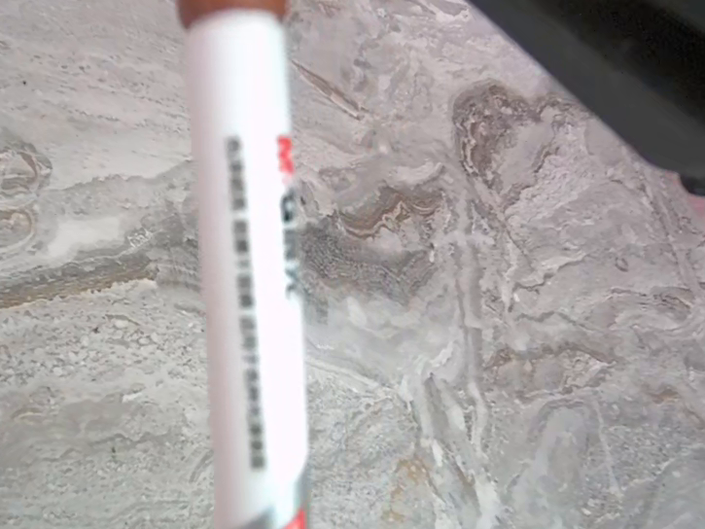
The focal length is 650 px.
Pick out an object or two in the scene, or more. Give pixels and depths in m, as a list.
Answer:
- white pen [246,260]: 0.067 m

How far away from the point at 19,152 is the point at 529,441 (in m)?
0.285

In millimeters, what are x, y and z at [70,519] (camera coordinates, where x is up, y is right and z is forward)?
(-83, -99, 214)

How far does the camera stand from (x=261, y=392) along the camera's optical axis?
0.067m

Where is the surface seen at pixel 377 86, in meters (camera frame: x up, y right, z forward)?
(0.105, 0.013, 0.430)

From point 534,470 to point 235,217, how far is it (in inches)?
12.67

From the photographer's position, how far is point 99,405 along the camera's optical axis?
0.237 metres

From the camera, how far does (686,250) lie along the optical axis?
1.831 feet

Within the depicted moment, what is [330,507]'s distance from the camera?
10.74 inches

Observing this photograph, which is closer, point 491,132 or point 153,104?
point 153,104

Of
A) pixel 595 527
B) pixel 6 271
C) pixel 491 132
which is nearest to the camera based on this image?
pixel 6 271

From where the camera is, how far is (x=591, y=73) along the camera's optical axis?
3.18 inches

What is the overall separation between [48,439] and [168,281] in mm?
82

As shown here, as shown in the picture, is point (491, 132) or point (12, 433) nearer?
point (12, 433)

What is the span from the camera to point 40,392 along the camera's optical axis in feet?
0.745

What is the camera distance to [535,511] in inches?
13.31

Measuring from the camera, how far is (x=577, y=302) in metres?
0.442

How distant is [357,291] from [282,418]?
271 millimetres
